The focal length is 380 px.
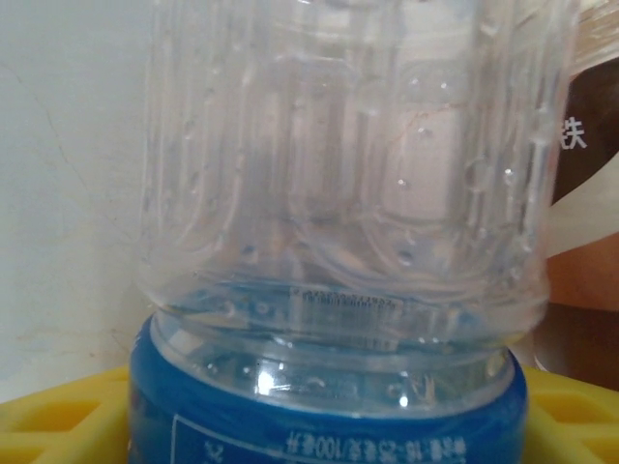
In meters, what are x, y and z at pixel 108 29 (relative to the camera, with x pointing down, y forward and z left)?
(-0.047, 0.087, 0.046)

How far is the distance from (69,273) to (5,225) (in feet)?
0.059

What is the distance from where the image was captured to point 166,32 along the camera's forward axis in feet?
0.287

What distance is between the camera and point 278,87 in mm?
86

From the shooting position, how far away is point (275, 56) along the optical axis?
86 millimetres

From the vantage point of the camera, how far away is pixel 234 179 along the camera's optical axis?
0.088 m

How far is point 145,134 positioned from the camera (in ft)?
0.295

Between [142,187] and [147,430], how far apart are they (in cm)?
5.5

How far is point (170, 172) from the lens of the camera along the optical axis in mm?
89

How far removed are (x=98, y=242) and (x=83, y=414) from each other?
0.129ft

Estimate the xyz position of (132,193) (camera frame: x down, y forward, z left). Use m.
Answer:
(-0.009, 0.091, 0.043)

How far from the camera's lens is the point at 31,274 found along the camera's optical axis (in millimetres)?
91

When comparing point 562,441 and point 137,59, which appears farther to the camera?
point 137,59

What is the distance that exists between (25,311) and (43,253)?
0.050 feet

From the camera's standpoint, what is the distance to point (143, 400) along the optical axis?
0.201 feet

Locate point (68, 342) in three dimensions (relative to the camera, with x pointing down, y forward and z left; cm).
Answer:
(2.8, 9.4, 6.0)

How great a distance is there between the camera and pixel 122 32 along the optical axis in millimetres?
87

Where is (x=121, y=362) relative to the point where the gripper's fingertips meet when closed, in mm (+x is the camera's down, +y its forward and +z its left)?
(-2, 3, 50)

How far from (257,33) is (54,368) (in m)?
0.095

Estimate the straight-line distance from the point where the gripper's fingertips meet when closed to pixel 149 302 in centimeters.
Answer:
4.5

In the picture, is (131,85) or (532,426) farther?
(131,85)

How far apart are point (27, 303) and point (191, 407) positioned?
0.209 feet

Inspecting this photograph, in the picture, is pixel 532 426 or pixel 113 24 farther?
pixel 113 24

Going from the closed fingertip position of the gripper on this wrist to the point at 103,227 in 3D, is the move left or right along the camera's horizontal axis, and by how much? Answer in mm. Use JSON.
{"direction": "left", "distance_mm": 52}
